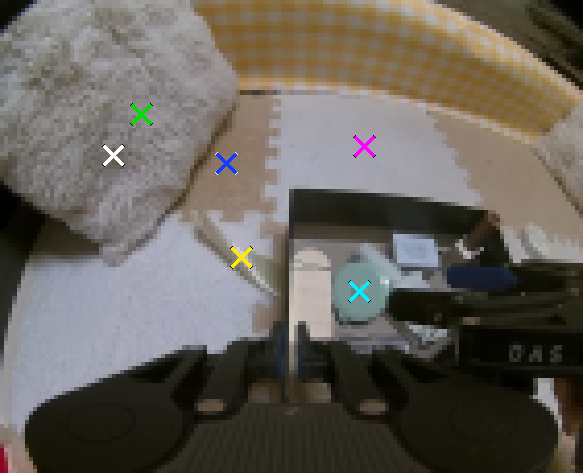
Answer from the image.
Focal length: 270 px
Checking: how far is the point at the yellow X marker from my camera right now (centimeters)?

22.8 centimetres

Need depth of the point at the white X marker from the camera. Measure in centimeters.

18.3 centimetres

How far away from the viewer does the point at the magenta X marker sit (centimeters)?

33.7 centimetres

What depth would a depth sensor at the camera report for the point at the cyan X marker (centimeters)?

21.5 centimetres

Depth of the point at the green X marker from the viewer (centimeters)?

18.9 centimetres

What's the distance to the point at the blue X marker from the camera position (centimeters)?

31.0 centimetres

